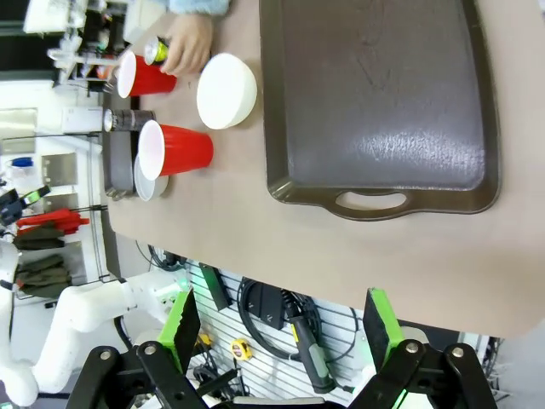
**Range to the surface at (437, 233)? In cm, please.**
around 29.3 cm

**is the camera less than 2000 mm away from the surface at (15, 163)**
no

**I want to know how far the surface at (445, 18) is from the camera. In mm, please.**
around 243 mm

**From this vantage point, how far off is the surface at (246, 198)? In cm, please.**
around 48.8 cm

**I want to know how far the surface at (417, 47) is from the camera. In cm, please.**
around 27.2 cm

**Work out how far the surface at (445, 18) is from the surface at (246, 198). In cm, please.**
around 37.7 cm

